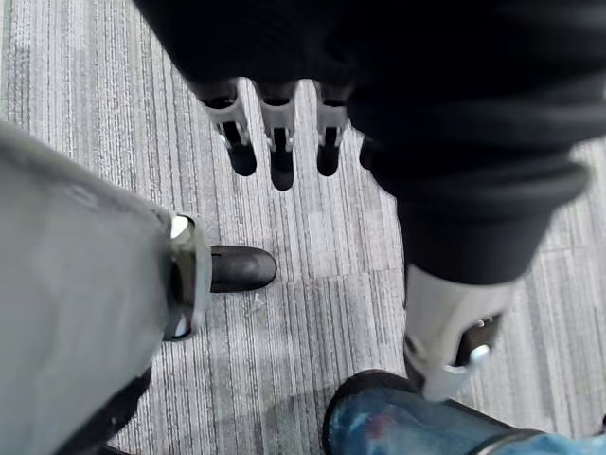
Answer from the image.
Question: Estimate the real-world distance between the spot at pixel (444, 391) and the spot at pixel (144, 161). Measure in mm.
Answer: 454 mm

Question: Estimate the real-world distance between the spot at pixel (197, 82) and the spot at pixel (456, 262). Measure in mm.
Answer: 88 mm

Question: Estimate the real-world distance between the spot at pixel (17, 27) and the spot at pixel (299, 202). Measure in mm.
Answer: 469 mm

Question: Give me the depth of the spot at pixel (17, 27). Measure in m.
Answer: 0.39 m

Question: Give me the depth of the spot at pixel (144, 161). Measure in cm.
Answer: 41 cm

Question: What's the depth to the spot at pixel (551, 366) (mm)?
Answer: 610 mm

